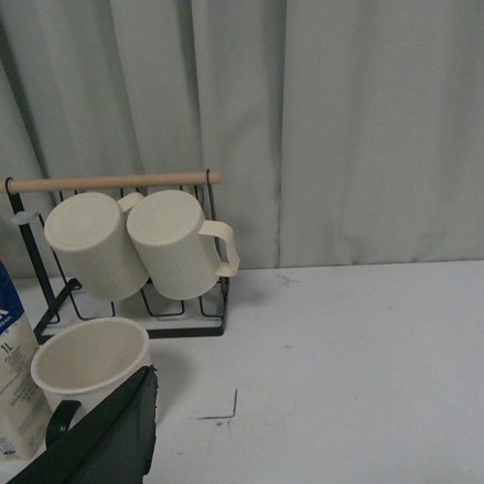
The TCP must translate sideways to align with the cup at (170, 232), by 4.5 inches to the left.
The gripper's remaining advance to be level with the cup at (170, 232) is 11.9 inches.
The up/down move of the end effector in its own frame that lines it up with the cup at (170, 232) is 4.2 inches down.
